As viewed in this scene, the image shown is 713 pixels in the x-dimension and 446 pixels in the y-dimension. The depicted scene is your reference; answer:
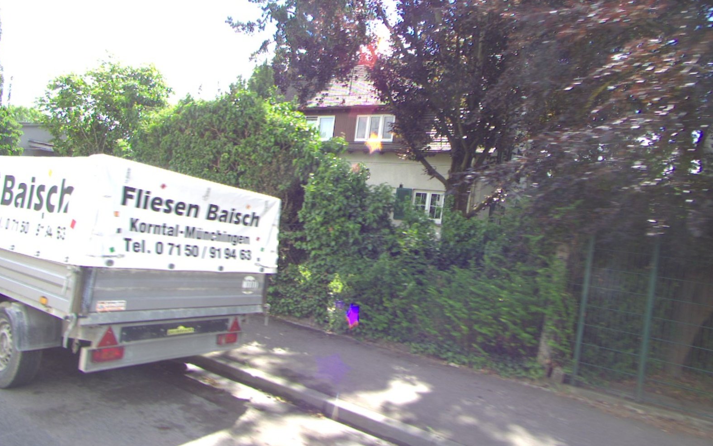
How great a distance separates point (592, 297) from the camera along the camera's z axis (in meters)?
5.49

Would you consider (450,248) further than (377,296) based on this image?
Yes

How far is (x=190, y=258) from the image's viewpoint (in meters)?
3.52

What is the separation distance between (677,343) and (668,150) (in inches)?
75.4

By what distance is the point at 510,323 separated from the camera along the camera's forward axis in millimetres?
5304

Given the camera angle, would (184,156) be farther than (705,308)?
Yes

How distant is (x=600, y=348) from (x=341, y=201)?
3758 mm

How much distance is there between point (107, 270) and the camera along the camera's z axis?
9.68 feet

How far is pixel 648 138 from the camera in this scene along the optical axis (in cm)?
382

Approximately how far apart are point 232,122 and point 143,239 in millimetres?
4609

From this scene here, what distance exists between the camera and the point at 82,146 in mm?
12204

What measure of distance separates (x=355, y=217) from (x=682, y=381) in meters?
4.44

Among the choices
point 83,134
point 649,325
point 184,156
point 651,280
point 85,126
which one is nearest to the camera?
point 649,325

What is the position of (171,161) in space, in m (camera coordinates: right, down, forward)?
(-3.48, -1.10, 8.31)

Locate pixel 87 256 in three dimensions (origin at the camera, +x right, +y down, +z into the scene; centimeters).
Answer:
(-171, 20, 279)

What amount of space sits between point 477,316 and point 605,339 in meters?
1.46

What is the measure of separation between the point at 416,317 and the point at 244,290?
279 centimetres

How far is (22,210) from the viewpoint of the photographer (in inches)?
132

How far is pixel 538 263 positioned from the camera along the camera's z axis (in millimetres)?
5921

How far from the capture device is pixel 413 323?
6164mm

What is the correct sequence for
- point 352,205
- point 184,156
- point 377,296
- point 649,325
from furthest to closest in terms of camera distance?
point 184,156 → point 352,205 → point 377,296 → point 649,325

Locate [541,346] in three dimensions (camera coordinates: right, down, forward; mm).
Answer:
(2404, 1547, 5826)

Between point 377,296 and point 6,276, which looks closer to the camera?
point 6,276
